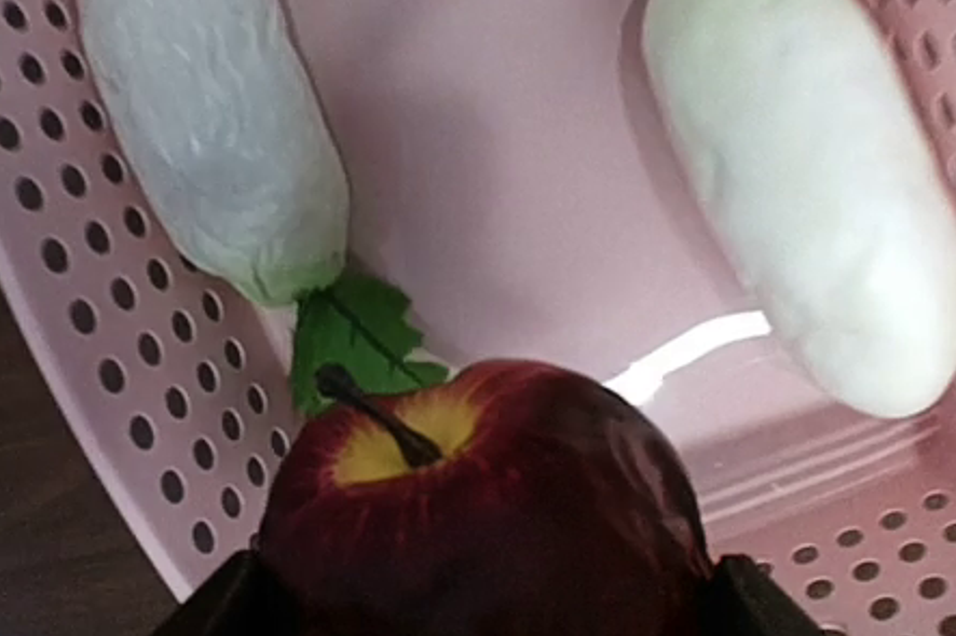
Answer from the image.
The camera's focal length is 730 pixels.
Operator: With a left-right mirroring error, which side of the gripper would the white radish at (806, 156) show up on in the camera image, left or right?
[A] left
[B] right
Robot: A
Operator: Measuring x from the photo's centre, increasing to the left, is the white radish's horizontal error positive or negative?
[A] positive
[B] negative
Robot: B
